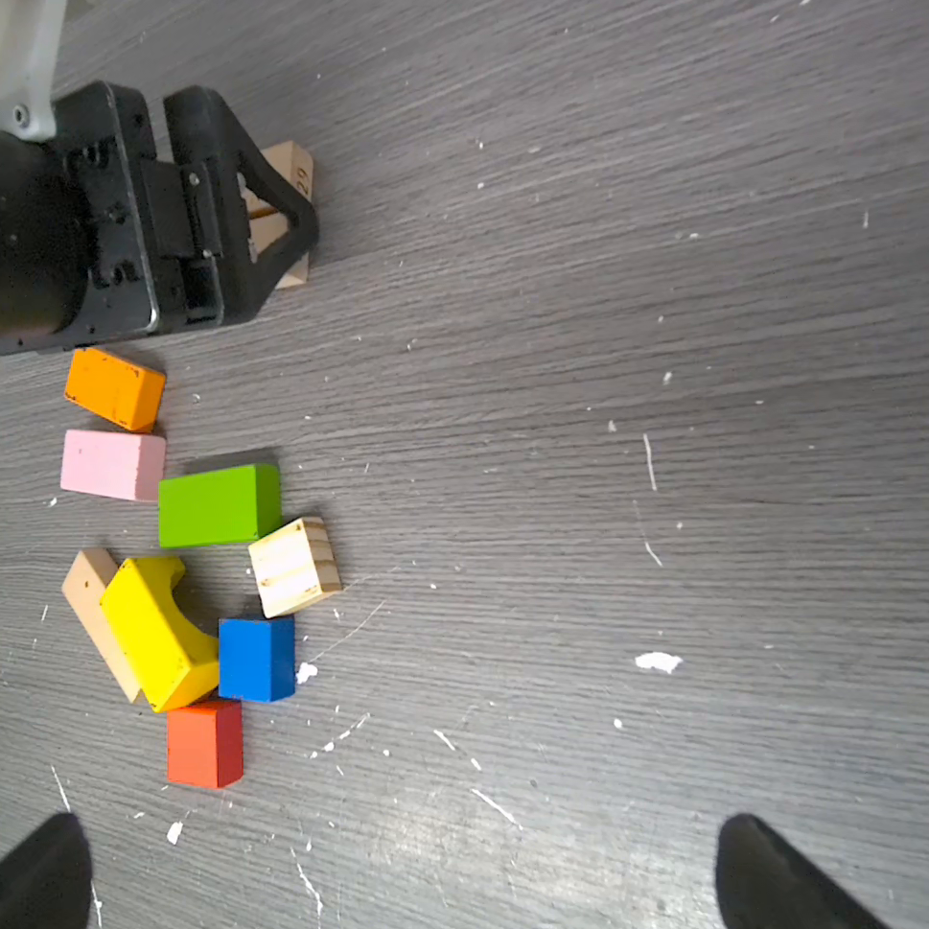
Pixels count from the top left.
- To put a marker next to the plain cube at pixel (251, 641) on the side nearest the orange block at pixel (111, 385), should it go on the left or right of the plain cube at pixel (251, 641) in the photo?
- Left
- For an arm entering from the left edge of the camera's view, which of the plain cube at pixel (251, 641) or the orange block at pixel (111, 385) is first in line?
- The orange block
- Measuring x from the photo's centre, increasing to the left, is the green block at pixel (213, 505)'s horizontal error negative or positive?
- Positive
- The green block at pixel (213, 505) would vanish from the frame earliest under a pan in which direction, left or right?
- Right
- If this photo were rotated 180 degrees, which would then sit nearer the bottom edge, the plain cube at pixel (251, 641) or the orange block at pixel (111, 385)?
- The orange block
